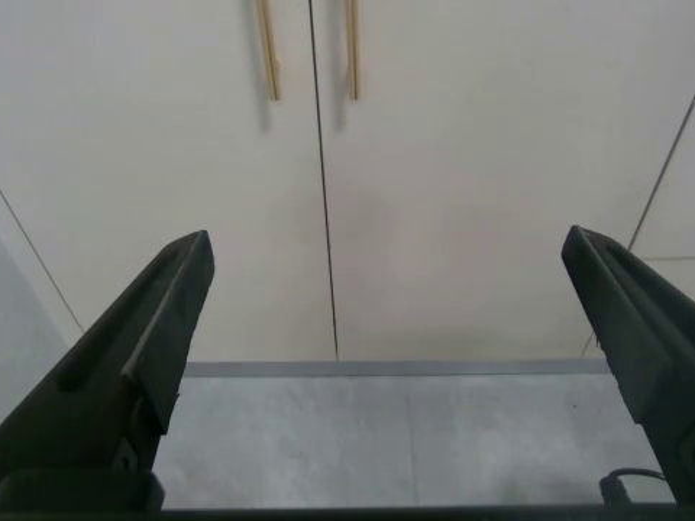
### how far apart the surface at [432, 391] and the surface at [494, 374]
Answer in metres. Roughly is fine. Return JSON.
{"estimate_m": 0.12}

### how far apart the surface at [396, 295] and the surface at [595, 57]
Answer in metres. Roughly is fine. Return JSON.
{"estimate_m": 0.39}

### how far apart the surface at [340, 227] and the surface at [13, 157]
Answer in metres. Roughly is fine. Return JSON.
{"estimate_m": 0.40}

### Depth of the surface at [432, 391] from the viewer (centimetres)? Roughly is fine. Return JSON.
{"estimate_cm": 87}

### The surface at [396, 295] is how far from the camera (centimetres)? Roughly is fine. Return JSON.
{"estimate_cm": 70}

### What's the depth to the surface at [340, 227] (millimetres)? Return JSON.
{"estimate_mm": 624}

